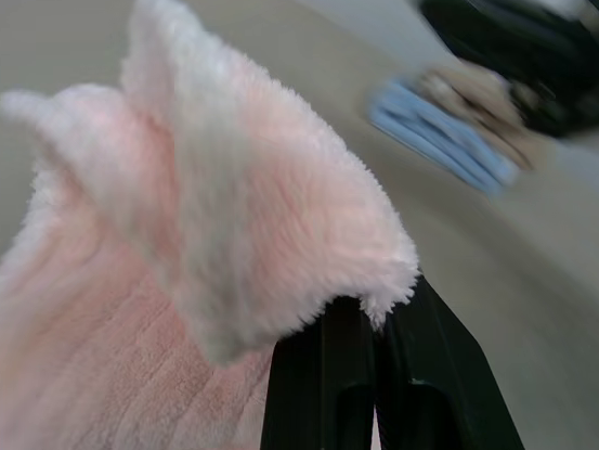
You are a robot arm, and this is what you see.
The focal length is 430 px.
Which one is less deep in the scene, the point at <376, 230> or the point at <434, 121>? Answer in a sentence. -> Of the point at <376, 230> and the point at <434, 121>, the lower depth value goes to the point at <376, 230>.
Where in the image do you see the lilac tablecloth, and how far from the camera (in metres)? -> I don't see the lilac tablecloth anywhere in the frame.
